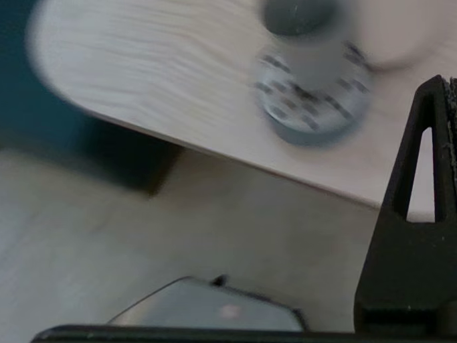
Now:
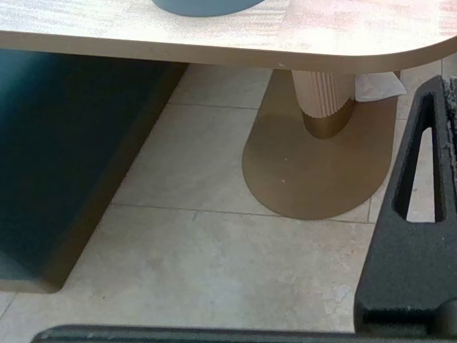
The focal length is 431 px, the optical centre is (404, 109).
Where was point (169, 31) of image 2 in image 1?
[280, 162]
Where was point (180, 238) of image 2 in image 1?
[242, 185]
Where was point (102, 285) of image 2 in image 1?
[179, 211]
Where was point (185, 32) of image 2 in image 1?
[291, 165]
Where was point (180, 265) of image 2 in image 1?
[240, 209]
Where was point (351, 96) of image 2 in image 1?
hidden
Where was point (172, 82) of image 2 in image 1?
hidden
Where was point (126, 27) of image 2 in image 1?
[250, 151]
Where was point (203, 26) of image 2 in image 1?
[304, 161]
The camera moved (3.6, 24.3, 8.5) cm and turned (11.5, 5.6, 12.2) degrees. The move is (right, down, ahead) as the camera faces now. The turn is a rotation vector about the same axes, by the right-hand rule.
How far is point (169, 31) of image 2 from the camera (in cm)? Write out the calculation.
Match in image 1: (280, 162)
Lens distortion: small
Corrected for the turn = (280, 162) rotated by (-11.5, -5.6, -12.2) degrees = (250, 289)
Shift in y = 289 - 31 = 258 px
Pixels from centre = 289 - 109 = 180 px
Depth = (focal length × move down - pixels from centre × move ahead) / shift = (431 × 24.3 - 180 × 8.5) / 258 = (10473.3 - 1530) / 258 = 8943.3 / 258 = 34.7 cm
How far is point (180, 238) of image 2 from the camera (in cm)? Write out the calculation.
Match in image 1: (242, 185)
Lens distortion: small
Corrected for the turn = (242, 185) rotated by (-11.5, -5.6, -12.2) degrees = (211, 326)
Shift in y = 326 - 238 = 88 px
Pixels from centre = 326 - 109 = 217 px
Depth = (focal length × move down - pixels from centre × move ahead) / shift = (431 × 24.3 - 217 × 8.5) / 88 = (10473.3 - 1844.5) / 88 = 8628.8 / 88 = 98.1 cm
